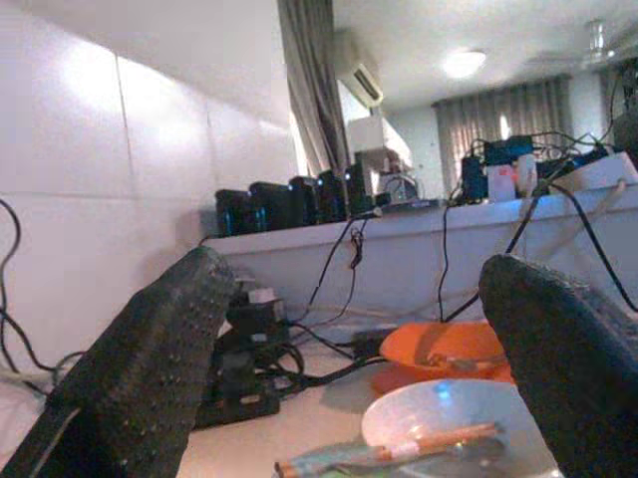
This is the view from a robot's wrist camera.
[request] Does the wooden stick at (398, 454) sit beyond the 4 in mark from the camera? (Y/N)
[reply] Y
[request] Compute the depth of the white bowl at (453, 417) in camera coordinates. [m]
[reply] 0.361 m, roughly.
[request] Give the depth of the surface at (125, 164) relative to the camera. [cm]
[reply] It's about 72.2 cm away.
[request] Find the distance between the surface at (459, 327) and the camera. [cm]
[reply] It's 58.3 cm away.
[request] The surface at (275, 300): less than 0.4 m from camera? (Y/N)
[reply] N
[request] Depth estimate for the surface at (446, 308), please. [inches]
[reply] It's about 26.0 in away.
